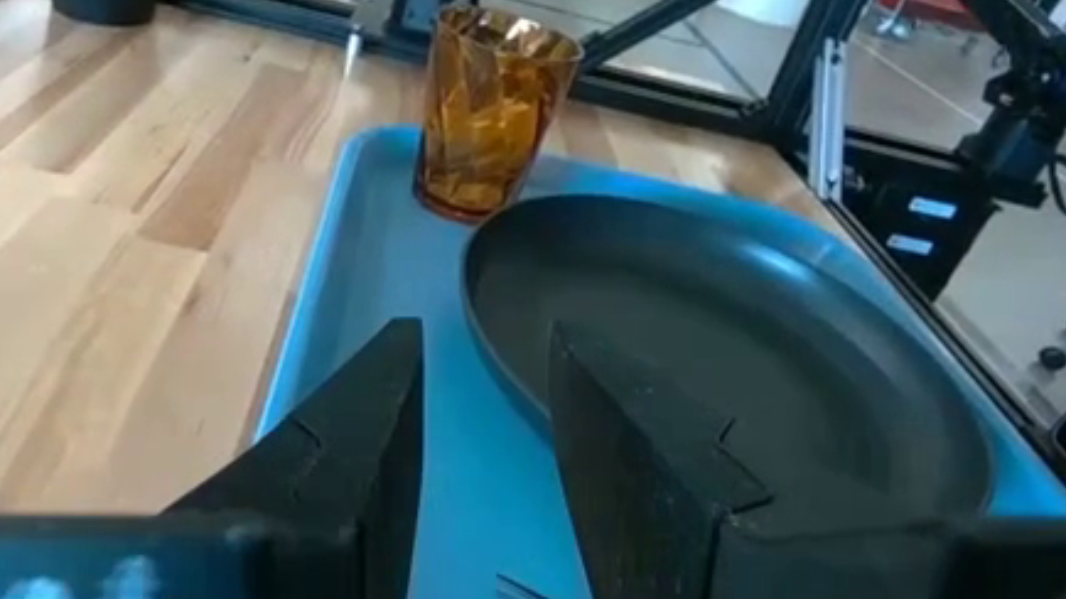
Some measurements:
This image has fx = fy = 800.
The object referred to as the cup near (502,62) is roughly 13.1 centimeters long.
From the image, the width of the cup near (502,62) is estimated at 7.4 centimeters.
